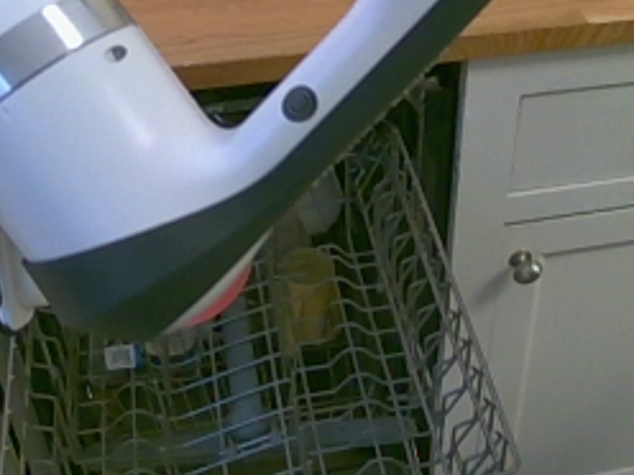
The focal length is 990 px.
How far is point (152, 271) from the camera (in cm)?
38.0
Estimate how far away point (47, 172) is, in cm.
37.8
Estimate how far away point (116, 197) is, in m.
0.380
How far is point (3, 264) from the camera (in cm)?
54.2
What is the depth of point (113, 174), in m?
0.380
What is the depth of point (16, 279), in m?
0.543
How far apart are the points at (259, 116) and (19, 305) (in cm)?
24.7
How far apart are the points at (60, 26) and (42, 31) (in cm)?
0.7
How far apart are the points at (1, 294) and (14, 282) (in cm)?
1.0
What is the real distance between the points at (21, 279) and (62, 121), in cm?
19.7
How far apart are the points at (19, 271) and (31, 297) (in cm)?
1.8
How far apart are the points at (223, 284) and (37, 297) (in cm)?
19.4
